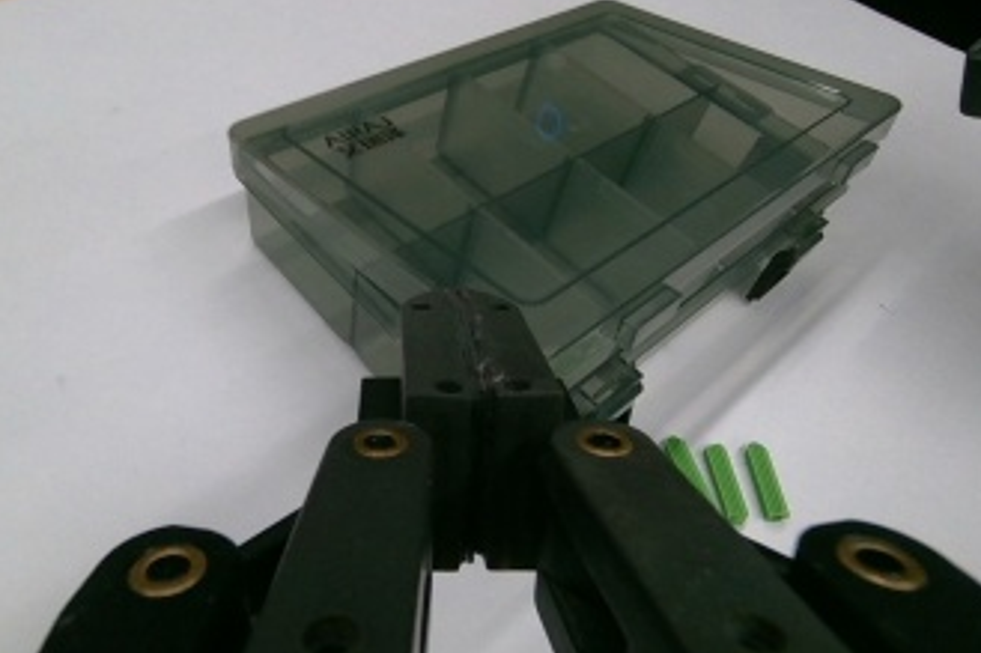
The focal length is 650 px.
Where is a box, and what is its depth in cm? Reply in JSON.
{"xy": [556, 183], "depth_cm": 23.1}
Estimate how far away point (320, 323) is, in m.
0.224
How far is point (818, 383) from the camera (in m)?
0.236
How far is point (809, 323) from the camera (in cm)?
25.5
